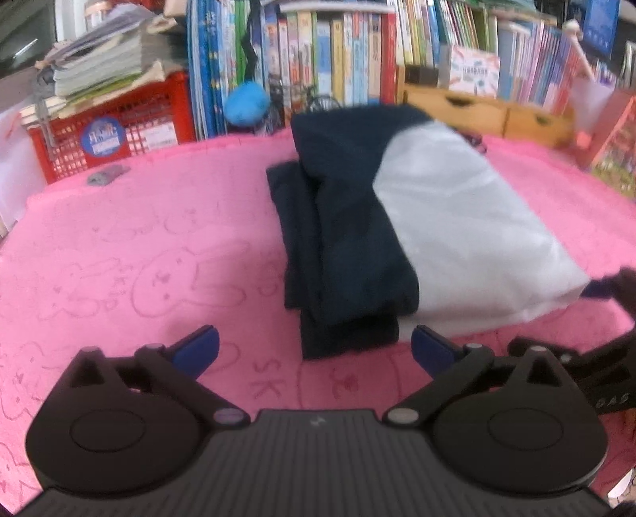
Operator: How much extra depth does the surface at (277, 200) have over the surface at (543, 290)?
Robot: 12.9 cm
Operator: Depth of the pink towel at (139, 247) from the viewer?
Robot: 25.5 cm
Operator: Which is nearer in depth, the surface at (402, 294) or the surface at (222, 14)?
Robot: the surface at (402, 294)
